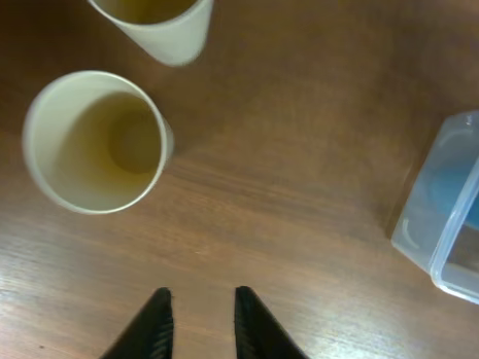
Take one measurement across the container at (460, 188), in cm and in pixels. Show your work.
Real size ≈ 19.3 cm
Opposite edges: (463, 113), (463, 298)
Size in pixels = 298 − 113 = 185 px
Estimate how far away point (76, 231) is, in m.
0.402
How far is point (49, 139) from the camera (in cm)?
24.3
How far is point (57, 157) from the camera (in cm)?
25.0
